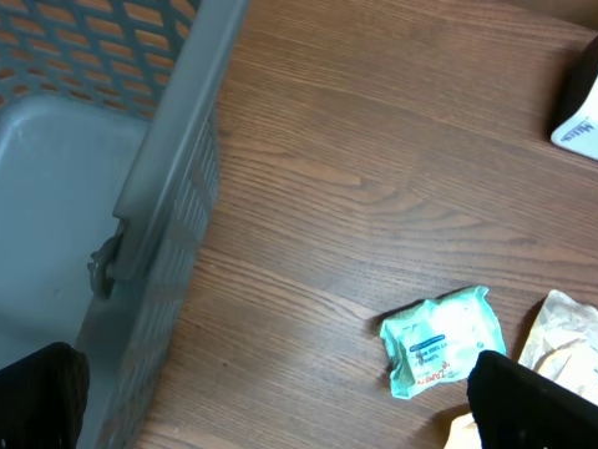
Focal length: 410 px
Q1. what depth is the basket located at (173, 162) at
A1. Roughly 6.2 in

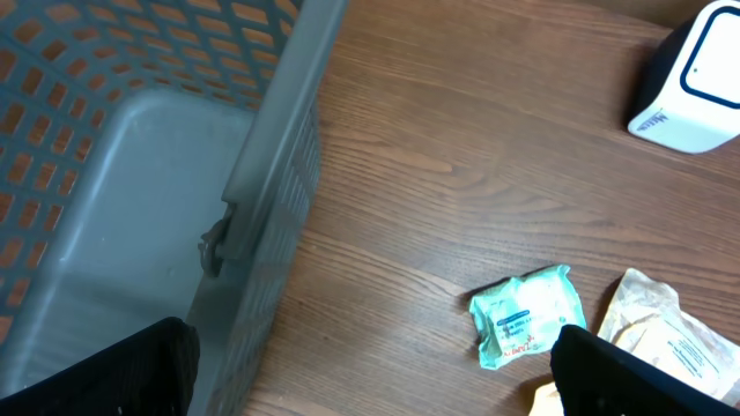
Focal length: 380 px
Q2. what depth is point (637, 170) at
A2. Roughly 16.4 in

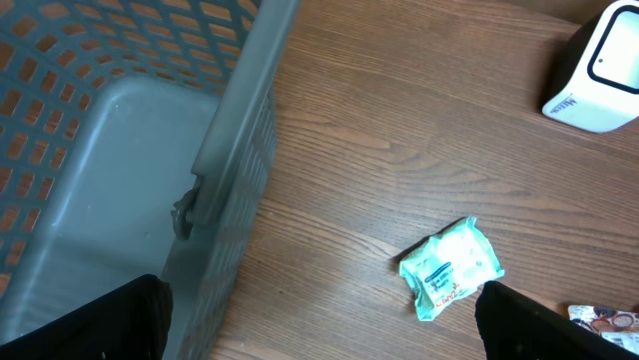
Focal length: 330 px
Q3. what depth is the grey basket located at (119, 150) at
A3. Roughly 15.4 in

